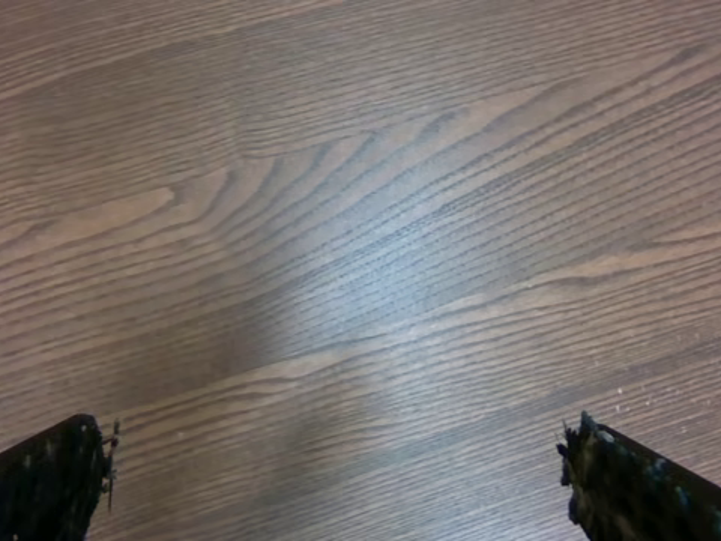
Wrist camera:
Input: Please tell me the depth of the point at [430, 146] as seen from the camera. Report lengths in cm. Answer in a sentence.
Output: The estimated depth of the point at [430, 146] from the camera is 31.7 centimetres.
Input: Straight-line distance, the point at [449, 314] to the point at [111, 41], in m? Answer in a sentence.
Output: In the real scene, the point at [449, 314] and the point at [111, 41] are separated by 0.275 metres, point to point.
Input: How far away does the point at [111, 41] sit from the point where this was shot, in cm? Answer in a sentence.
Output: The estimated depth of the point at [111, 41] from the camera is 30.3 centimetres.
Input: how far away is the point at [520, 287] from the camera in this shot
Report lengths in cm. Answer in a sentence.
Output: From the viewpoint of this photo, the point at [520, 287] is 31.4 centimetres away.
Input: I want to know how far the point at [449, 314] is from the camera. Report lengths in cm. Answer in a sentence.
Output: Seen from the camera, the point at [449, 314] lies at a depth of 30.8 centimetres.
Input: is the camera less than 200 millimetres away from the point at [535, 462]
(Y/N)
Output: N
